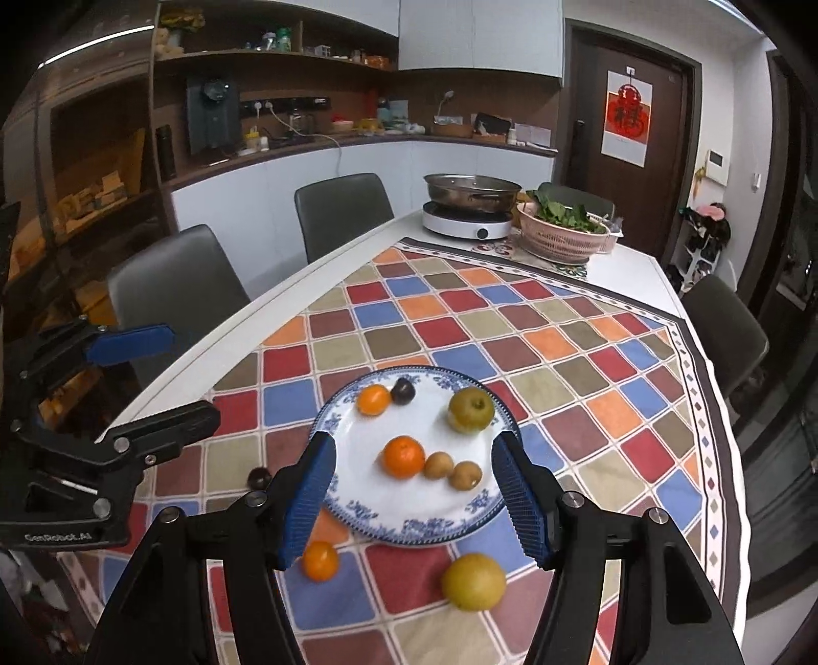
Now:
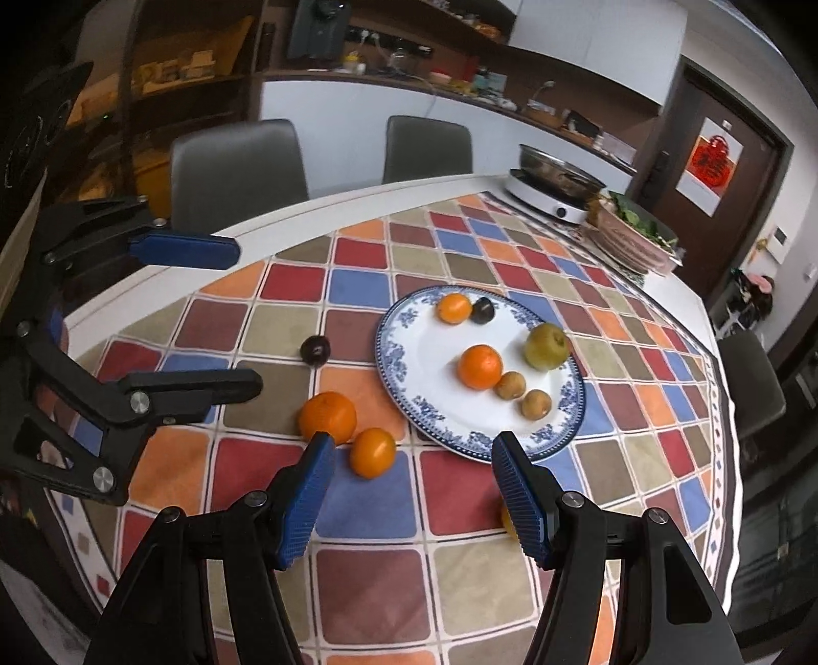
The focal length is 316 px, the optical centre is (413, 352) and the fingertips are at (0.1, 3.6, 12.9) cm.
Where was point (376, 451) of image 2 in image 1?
[322, 559]
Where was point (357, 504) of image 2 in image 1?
[318, 602]
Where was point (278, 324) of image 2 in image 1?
[228, 459]
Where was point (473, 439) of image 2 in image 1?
[407, 527]
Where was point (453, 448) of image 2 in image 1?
[388, 542]
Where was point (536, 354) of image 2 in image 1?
[458, 423]
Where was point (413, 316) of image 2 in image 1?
[337, 421]
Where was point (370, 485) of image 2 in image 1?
[325, 585]
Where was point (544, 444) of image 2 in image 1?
[480, 513]
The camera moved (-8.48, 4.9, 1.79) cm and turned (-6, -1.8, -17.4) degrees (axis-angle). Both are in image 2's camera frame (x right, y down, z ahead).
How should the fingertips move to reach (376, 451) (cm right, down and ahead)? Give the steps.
Same point in image 1: (322, 559)
Lens distortion: too large to triangulate
Depth by eye ~ 19.8 cm
Right of the camera ~ -2.4 cm
Down from the camera ~ 6.5 cm
From the fingertips = (right, down, depth) - fingertips = (-2.4, 6.5, 19.8) - (0.1, 3.6, 12.9) = (-2.5, 2.9, 6.9) cm
Is that point where the fingertips would close? no
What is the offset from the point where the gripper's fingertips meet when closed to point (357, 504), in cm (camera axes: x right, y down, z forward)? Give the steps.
Same point in image 1: (318, 602)
Lens distortion: too large to triangulate
Depth by eye ~ 19.4 cm
Right of the camera ~ -3.9 cm
Down from the camera ~ 10.3 cm
From the fingertips = (right, down, depth) - fingertips = (-3.9, 10.3, 19.4) - (0.1, 3.6, 12.9) = (-4.0, 6.7, 6.5) cm
Is that point where the fingertips would close? no
